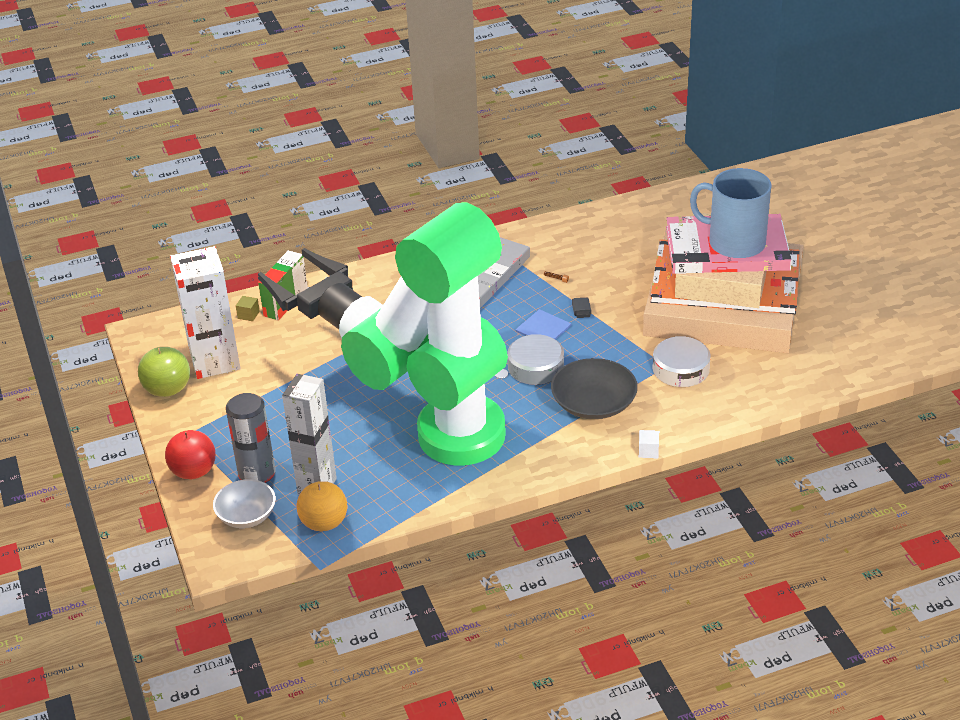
How broad is the bowl at <244, 503>? (in metres)
Answer: The width of the bowl at <244, 503> is 0.08 m.
What's the camera's distance to the box at <206, 312>? (in metres)
Answer: Along the camera's viewing axis, the box at <206, 312> is 2.36 m out.
open gripper how much for the box at <206, 312>? (in metres)
Answer: The breadth of the box at <206, 312> is about 0.07 m.
Is the breadth of the can at <681, 361> smaller than 0.04 m?
Answer: No
